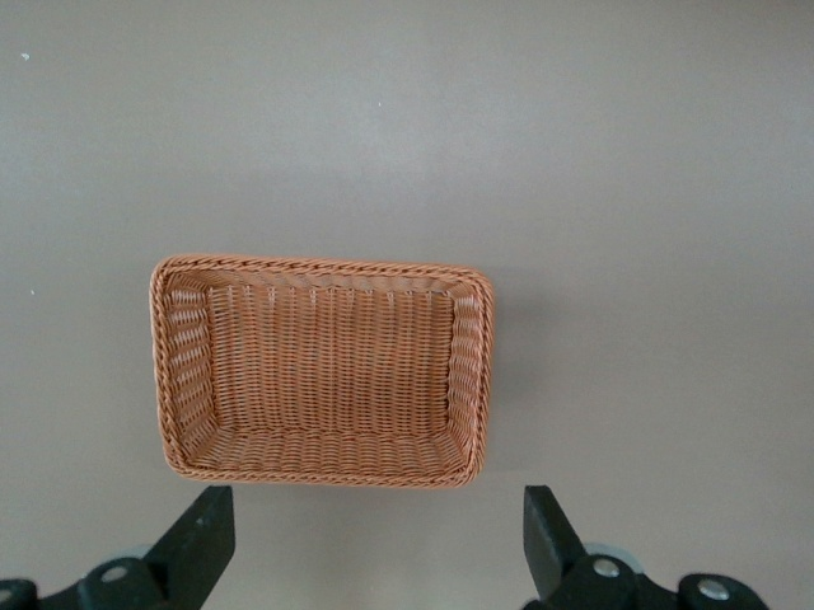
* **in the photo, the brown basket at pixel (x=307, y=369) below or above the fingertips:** above
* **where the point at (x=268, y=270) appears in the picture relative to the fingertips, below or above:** above
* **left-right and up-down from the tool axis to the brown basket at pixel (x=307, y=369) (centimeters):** left by 10.9; down by 4.0
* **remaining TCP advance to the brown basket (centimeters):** 39.7
